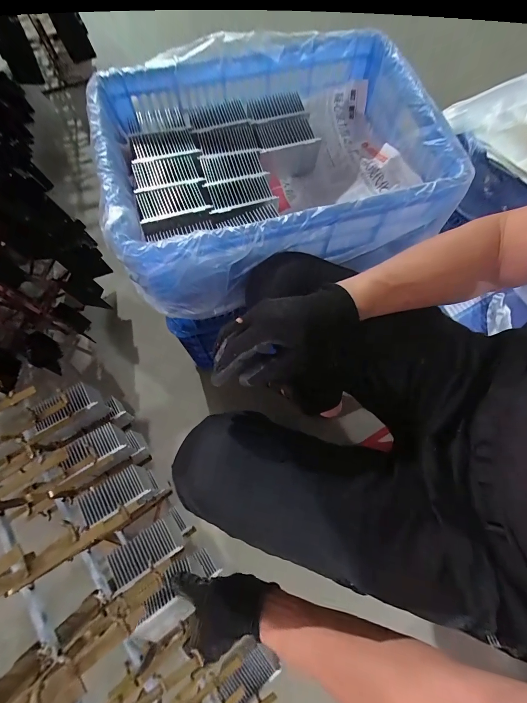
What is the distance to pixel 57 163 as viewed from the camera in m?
1.092

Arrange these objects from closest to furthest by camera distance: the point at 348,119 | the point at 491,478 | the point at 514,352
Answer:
the point at 491,478 < the point at 514,352 < the point at 348,119

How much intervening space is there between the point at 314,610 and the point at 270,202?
1.767 feet

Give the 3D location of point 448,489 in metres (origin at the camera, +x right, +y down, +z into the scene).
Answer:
(0.199, 0.149, 0.327)

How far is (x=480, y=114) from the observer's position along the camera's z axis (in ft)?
2.433

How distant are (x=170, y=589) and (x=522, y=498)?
46.5 cm

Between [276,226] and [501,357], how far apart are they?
0.323 metres

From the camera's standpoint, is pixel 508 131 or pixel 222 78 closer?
pixel 222 78

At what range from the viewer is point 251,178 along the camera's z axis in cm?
47.4

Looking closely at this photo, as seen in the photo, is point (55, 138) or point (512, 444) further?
point (55, 138)

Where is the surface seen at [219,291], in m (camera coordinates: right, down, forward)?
(-0.064, -0.086, 0.435)

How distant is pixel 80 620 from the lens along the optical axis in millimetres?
398

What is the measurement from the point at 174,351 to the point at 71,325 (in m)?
0.259

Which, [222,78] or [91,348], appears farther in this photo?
[91,348]

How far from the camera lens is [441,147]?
425 mm

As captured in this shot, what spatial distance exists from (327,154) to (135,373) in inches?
28.12

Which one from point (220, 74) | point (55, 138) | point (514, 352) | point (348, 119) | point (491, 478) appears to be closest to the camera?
point (491, 478)

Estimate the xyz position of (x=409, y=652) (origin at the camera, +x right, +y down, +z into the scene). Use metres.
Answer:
(0.143, 0.294, 0.297)

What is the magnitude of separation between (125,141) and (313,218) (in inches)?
13.53

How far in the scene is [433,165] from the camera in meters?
0.443

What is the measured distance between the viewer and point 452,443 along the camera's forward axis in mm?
341

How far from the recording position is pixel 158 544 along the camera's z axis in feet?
1.535

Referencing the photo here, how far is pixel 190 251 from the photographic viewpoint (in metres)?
0.359
